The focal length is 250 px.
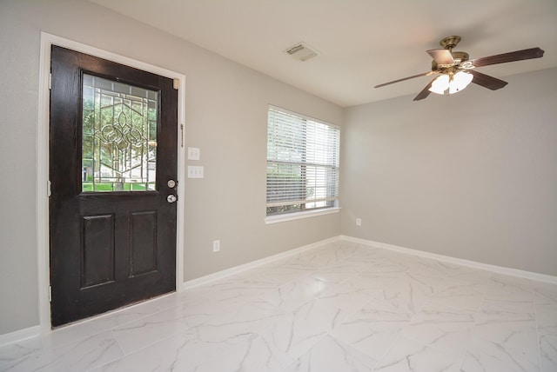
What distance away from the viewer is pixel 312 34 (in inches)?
91.2

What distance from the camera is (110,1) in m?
1.91

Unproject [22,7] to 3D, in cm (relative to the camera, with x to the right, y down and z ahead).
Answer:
(-175, -122, 168)

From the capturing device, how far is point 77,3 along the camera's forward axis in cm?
188

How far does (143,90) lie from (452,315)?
3431mm

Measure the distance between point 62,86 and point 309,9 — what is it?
1987 mm

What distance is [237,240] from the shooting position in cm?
303

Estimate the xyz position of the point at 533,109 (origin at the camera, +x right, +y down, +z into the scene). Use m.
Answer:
(3.10, -0.92, 2.98)

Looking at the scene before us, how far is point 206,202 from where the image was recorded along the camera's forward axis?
2.71 metres

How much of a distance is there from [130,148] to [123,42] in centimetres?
90

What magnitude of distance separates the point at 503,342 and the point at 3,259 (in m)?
3.59

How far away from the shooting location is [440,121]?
3.62 metres

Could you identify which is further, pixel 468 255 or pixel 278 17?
pixel 468 255

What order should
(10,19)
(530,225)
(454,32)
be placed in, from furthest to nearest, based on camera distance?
(530,225) → (454,32) → (10,19)

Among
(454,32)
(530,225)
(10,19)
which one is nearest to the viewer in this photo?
(10,19)

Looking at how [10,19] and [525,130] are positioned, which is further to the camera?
[525,130]

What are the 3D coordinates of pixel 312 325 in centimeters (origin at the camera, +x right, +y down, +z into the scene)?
(28, 112, 198)

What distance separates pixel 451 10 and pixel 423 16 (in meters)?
0.19

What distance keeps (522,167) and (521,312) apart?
1.80m

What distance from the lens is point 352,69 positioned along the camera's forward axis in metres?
3.02

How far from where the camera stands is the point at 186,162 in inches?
99.3

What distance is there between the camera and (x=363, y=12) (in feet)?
6.51

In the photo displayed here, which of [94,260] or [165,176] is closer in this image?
[94,260]
